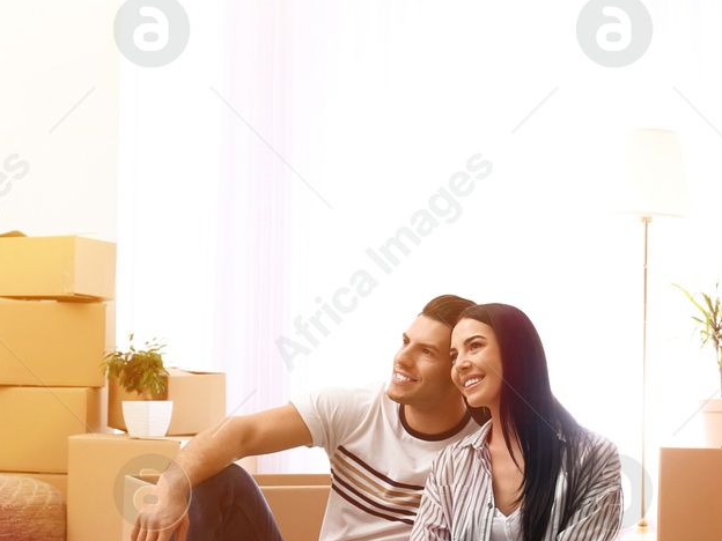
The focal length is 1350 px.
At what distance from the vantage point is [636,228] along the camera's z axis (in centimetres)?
499

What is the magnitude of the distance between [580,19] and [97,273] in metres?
2.04

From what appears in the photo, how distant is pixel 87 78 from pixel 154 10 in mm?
366

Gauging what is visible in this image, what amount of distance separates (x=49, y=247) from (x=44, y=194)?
0.61m

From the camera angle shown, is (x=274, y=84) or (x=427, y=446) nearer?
(x=427, y=446)

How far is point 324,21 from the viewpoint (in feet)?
16.9

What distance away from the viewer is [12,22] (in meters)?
5.23

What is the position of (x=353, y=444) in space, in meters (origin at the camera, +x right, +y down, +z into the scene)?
(-0.01, 0.32, 2.47)

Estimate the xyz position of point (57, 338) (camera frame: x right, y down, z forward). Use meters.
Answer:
(-1.05, 0.23, 4.70)

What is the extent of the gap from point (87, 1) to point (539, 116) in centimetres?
179

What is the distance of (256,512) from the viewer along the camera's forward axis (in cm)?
246

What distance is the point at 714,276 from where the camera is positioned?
4.97 m

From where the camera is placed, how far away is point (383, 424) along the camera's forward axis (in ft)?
8.11

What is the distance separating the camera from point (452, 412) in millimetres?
2462

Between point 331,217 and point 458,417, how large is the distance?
2.69 m

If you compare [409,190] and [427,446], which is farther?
[409,190]

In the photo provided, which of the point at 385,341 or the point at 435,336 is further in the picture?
the point at 385,341

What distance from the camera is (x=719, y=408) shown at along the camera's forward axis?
14.9 feet

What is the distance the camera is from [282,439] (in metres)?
2.39

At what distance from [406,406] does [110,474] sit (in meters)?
2.20

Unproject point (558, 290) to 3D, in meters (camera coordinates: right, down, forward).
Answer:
(0.74, 0.08, 5.02)
